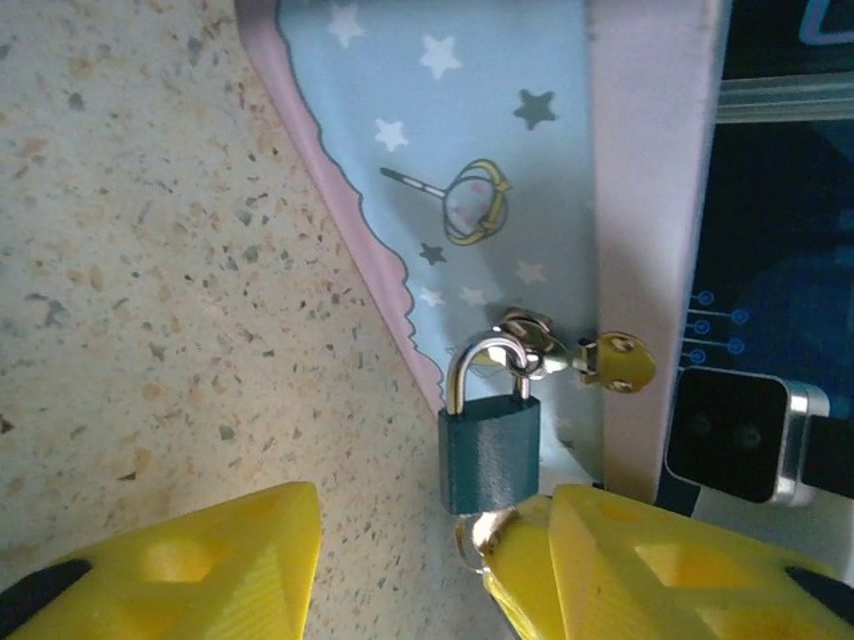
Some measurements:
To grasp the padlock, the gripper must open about 2.3 centimetres.
